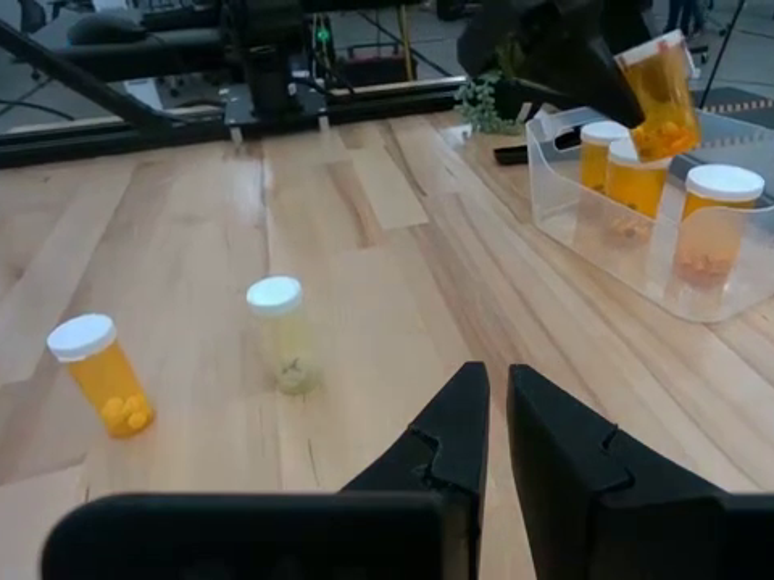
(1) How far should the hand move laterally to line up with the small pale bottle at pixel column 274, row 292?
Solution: left by 4.0 in
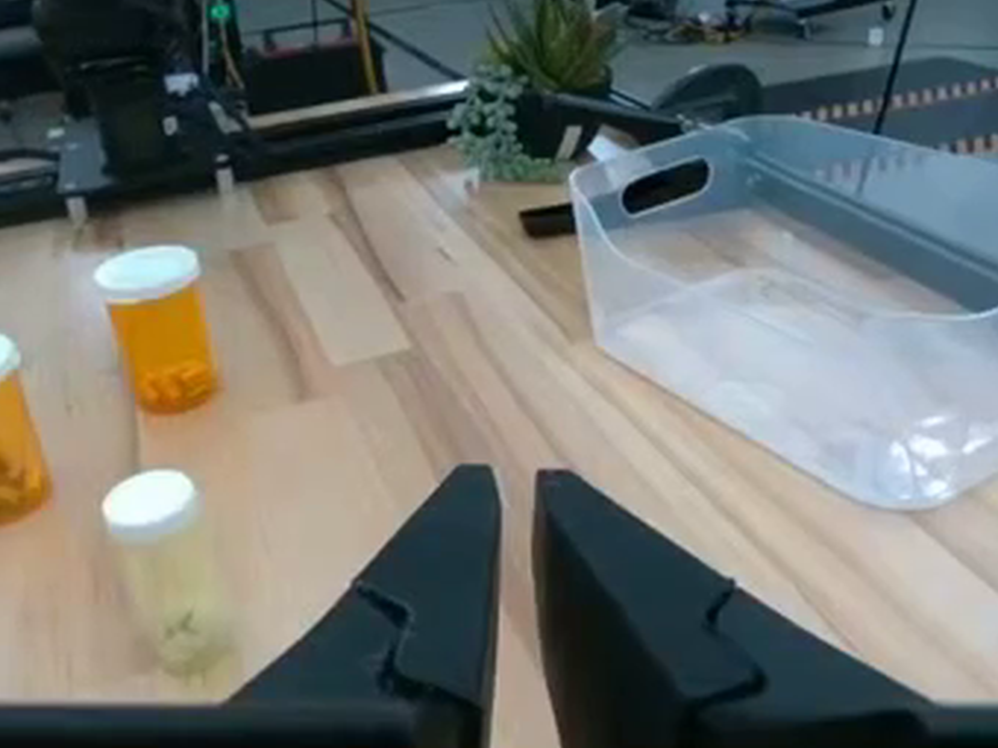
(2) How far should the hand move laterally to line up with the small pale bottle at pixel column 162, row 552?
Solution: left by 3.6 in
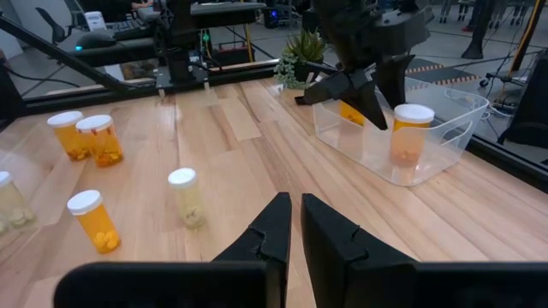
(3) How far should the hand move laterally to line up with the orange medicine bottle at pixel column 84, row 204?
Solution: left by 7.1 in
